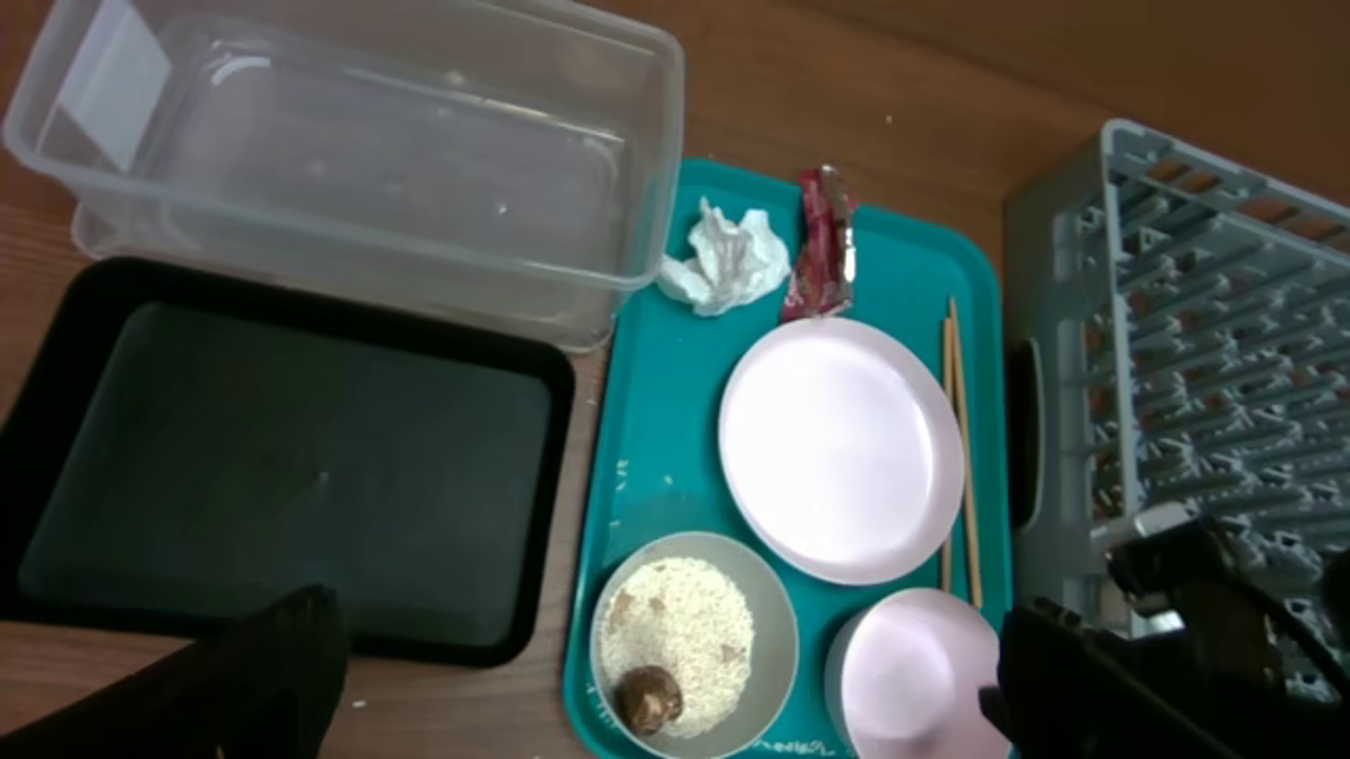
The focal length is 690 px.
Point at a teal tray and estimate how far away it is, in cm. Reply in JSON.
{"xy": [659, 485], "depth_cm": 44.6}
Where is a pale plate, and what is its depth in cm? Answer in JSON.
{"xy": [836, 424], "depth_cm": 49.3}
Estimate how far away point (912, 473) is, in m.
0.497
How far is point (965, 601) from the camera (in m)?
0.482
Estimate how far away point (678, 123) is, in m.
0.410
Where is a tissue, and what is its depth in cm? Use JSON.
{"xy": [733, 273], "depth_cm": 47.3}
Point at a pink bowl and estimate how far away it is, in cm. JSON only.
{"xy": [912, 665], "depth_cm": 44.9}
